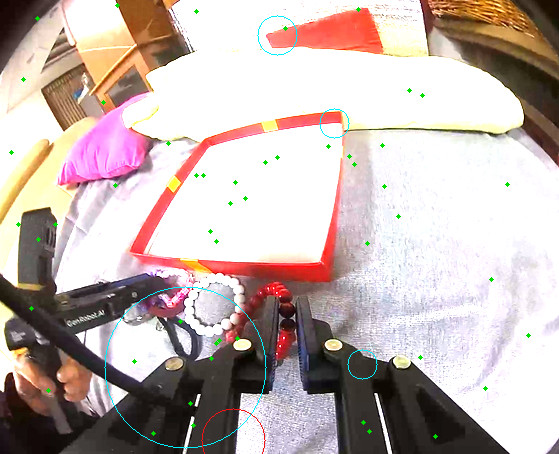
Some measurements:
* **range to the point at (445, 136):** 24.4 cm
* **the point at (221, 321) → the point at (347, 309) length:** 10.1 cm
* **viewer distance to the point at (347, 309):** 14.8 cm
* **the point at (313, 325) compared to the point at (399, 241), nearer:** the point at (313, 325)
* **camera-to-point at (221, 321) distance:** 16.6 cm
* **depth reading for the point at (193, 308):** 18.7 cm
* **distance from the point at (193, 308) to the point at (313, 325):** 14.2 cm
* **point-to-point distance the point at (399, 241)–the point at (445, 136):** 22.5 cm
